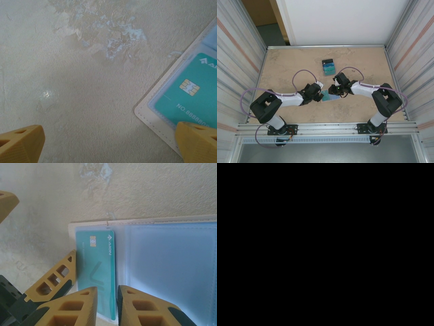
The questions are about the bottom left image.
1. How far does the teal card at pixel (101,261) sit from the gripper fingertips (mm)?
Something like 41 mm.
